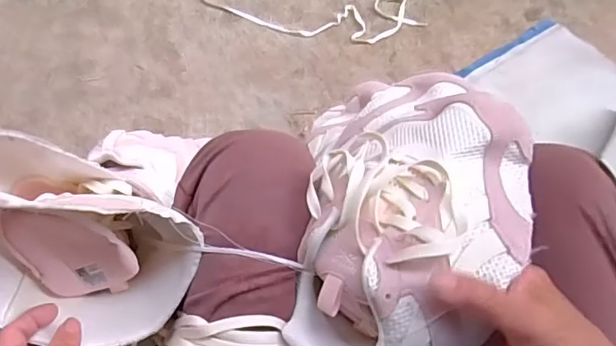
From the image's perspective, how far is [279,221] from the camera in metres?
0.40

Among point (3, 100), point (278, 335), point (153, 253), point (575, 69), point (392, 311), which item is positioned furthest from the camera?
point (575, 69)

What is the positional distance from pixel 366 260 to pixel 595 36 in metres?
0.94

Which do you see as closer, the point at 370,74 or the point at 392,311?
the point at 392,311

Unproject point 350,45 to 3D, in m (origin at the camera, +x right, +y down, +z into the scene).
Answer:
(0.074, -0.241, 0.993)

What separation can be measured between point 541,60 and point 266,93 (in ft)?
1.65

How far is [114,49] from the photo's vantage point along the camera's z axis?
3.084 ft

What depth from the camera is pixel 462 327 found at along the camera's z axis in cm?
34.7

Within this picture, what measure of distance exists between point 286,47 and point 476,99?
619mm

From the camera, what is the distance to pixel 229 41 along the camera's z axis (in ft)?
3.18

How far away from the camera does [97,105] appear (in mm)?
889

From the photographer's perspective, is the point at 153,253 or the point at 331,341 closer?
the point at 331,341

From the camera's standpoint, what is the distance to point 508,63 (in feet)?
3.31

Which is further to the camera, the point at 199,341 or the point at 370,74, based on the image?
the point at 370,74

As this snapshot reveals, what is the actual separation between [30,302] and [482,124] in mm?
386

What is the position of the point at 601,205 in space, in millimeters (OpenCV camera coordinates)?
(210, 23, 415)

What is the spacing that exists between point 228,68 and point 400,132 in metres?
0.59

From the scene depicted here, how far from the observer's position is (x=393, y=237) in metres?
0.35

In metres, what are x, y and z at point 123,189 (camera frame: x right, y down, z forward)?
(-0.149, 0.013, 0.390)

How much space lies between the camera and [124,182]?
1.274 feet

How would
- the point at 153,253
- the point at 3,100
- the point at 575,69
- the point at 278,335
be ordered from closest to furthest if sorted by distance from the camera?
the point at 278,335
the point at 153,253
the point at 3,100
the point at 575,69

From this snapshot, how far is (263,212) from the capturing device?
39.6 centimetres
